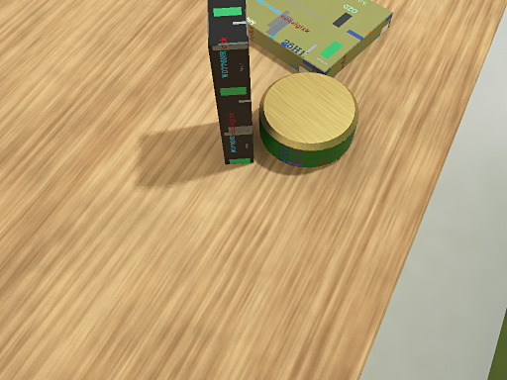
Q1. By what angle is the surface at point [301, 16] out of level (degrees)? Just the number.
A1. 0

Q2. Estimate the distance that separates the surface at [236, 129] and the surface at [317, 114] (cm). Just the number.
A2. 7

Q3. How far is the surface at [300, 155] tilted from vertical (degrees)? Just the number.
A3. 0

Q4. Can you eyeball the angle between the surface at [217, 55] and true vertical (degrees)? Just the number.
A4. 0

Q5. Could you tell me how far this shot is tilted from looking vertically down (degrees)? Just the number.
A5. 30

